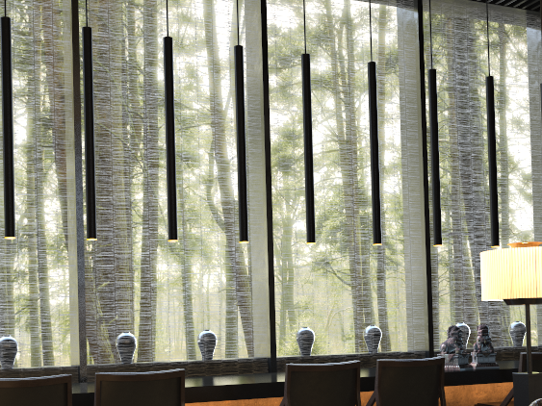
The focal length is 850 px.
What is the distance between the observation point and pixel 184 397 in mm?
4331

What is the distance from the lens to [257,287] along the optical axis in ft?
22.2

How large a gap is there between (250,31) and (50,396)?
390 cm

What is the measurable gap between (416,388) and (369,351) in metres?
2.32

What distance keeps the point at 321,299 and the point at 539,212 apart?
13.6m

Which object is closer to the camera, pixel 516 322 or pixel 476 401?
pixel 476 401

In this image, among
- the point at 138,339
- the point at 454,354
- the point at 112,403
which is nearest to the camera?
the point at 112,403

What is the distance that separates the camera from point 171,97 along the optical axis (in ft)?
17.7

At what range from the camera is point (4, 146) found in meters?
4.95

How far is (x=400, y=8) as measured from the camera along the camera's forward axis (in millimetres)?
7960

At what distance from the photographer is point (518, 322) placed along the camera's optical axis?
7.85 metres

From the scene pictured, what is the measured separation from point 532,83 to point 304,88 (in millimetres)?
3592

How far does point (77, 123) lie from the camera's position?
634 cm

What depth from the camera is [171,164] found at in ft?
17.5

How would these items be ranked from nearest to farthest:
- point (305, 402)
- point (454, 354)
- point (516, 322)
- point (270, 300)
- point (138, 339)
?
point (305, 402), point (454, 354), point (270, 300), point (516, 322), point (138, 339)

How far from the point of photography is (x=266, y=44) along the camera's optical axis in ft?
23.1

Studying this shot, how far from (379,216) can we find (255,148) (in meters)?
1.59

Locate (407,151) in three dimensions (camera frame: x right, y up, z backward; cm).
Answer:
(119, 44, -753)

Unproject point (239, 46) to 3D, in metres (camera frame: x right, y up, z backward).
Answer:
(-0.20, 0.99, -5.63)

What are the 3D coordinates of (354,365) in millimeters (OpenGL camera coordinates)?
(471, -908, -4710)

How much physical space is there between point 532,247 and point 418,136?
13.8 feet

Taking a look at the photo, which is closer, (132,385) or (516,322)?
(132,385)
